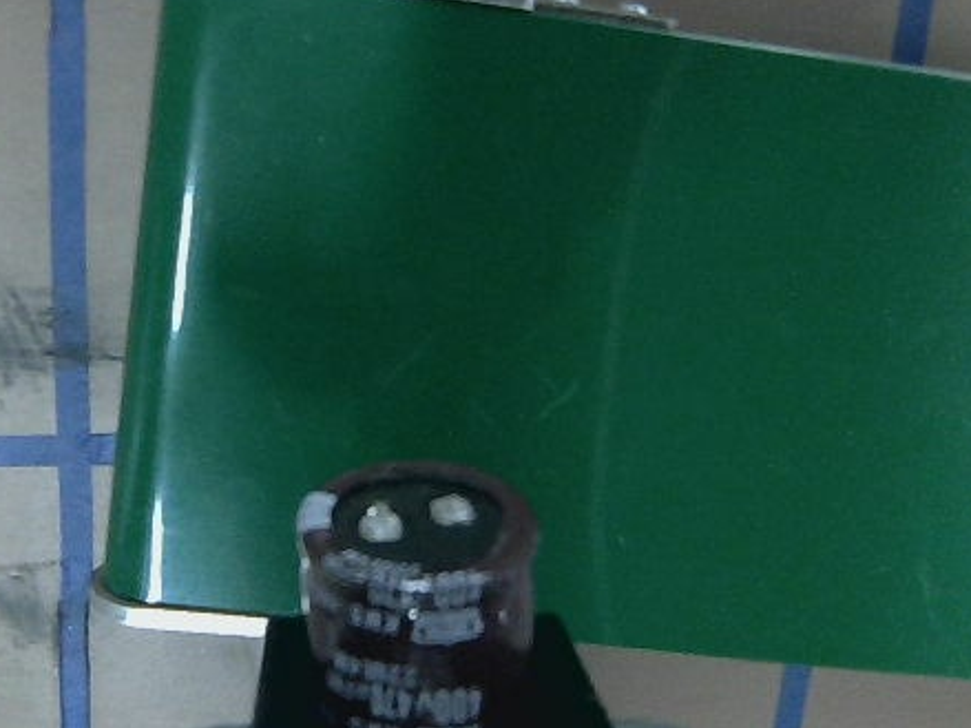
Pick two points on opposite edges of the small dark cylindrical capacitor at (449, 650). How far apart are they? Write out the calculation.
Actual span ≈ 2.7 cm
Endpoints: (312, 650), (527, 650)
Span in pixels = 527 - 312 = 215 px
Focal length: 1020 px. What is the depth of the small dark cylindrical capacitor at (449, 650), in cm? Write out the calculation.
Depth = focal length · actual span / span in pixels = 1020 · 2.7 / 215 = 12.8 cm
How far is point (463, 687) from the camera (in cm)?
12.6
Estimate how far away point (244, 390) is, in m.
0.228
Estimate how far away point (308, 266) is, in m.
0.223
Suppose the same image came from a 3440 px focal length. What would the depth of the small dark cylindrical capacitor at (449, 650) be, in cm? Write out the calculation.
Depth = focal length · actual span / span in pixels = 3440 · 2.7 / 215 = 43.2 cm
